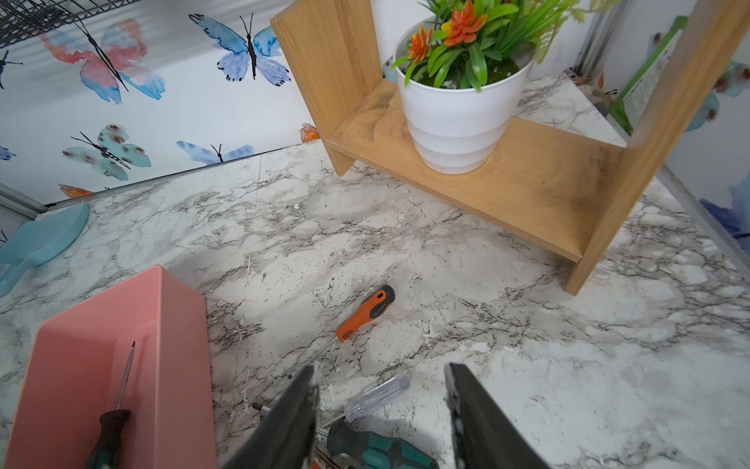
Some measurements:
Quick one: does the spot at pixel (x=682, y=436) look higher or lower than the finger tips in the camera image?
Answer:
Lower
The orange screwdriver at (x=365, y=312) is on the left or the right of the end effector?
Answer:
Left
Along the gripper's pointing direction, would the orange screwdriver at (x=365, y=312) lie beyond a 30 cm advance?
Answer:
No
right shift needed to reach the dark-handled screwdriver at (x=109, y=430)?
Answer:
No
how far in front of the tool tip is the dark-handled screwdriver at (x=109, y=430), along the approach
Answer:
107 mm
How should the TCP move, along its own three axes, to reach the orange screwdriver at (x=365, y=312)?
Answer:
Left 14 mm; down 129 mm; forward 175 mm
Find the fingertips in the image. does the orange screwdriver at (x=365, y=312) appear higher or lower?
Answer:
Higher
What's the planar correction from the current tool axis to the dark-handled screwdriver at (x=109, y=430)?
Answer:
Left 303 mm; down 230 mm
